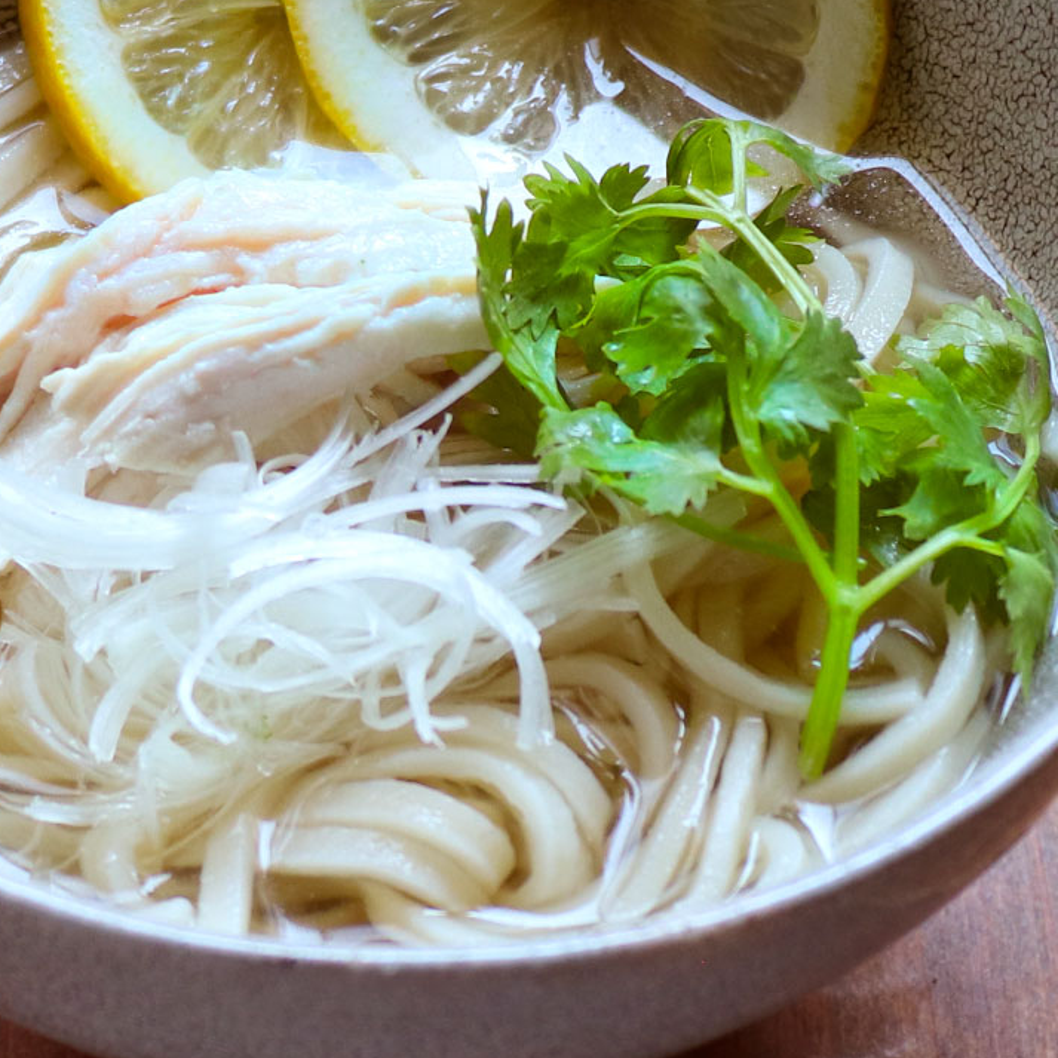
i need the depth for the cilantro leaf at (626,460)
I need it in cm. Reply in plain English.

Its depth is about 28.7 cm.

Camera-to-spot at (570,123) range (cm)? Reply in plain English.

Estimated at 36.7 cm.

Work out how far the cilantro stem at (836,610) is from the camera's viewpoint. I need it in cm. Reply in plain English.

About 28.2 cm from the camera.

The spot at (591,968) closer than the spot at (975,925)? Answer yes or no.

Yes.

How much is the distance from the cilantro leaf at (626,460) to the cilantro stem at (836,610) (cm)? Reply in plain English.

That's roughly 2.7 cm.

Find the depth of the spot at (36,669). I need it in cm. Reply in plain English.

Maybe 30.3 cm.

